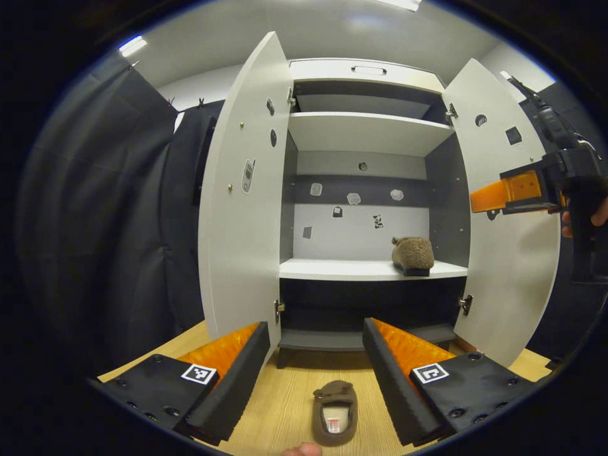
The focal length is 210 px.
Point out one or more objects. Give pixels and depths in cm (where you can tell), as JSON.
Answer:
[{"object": "wooden floor", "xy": [285, 405]}, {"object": "shoe cabinet", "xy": [364, 133], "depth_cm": 53.9}]

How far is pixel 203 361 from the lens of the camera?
78 mm

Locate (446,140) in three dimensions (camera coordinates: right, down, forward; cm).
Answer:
(44.2, -31.6, 46.0)

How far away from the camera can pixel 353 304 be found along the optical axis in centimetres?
63.2

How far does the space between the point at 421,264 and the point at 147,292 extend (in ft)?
3.60

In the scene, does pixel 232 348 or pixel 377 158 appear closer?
pixel 232 348

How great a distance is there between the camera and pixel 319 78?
45.8 centimetres

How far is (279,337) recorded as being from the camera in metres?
0.38

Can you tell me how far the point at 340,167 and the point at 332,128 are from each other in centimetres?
20.5

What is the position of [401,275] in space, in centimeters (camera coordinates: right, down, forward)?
(19.2, 10.7, 36.0)

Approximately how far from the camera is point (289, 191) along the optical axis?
62.7 cm

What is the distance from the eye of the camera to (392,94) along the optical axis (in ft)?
1.58

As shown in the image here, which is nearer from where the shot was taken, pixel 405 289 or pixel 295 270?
pixel 295 270

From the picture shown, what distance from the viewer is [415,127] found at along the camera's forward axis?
0.45 m

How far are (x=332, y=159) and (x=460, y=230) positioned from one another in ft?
1.72

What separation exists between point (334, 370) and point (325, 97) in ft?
3.07

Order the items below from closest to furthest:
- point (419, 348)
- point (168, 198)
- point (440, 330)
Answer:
point (419, 348)
point (440, 330)
point (168, 198)

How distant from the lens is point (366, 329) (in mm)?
130
